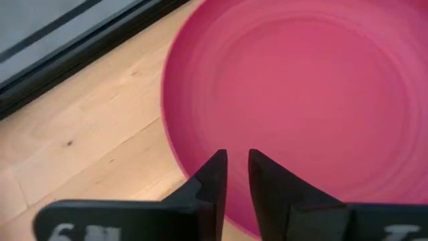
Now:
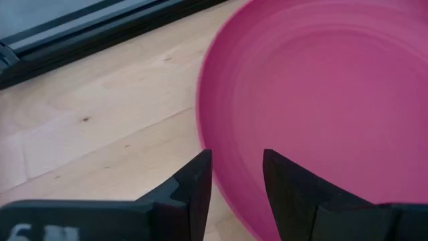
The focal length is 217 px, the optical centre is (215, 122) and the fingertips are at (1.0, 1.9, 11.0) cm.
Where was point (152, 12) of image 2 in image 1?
[120, 26]
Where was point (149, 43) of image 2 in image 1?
[115, 61]
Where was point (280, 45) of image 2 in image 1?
[237, 42]
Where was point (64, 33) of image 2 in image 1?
[33, 66]
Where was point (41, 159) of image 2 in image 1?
[37, 187]
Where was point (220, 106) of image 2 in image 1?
[187, 111]
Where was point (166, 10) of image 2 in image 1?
[133, 21]
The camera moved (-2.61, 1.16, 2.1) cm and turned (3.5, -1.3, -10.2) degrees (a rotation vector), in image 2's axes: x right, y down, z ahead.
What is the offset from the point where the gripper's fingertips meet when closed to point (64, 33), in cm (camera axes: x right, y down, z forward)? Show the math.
Same point in image 1: (33, 66)
Lens distortion: small
Without the rotation = (33, 66) rotated by (-3.5, 1.3, 10.2) degrees = (55, 51)
Shift in y = 51 − 33 = 18 px
Pixels from centre = 51 − 122 = -71 px
Depth = (focal length × move down − pixels from centre × move ahead) ÷ shift = (217 × 1.16 − (-71) × 2.1) ÷ 18 = (251.72 − (-149.1)) ÷ 18 = 400.82 ÷ 18 = 22.3 cm
Right of the camera ≈ -15.8 cm
Down from the camera ≈ -9.2 cm
Offset = (right, down, depth) − fingertips = (-15.8, -9.2, 22.3) − (1.0, 1.9, 11.0) = (-16.8, -11.1, 11.3) cm
Is that point where the fingertips would close? no
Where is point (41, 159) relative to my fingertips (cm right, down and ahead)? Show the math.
Same point in image 1: (37, 187)
Lens distortion: small
Without the rotation = (37, 187) rotated by (-3.5, 1.3, 10.2) degrees = (33, 168)
Shift in y = 168 − 159 = 9 px, too small to triangulate
Depth ≈ 18.7 cm
Right of the camera ≈ -15.2 cm
Down from the camera ≈ 3.3 cm
Offset = (right, down, depth) − fingertips = (-15.2, 3.3, 18.7) − (1.0, 1.9, 11.0) = (-16.2, 1.4, 7.7) cm
Is that point where the fingertips would close? no
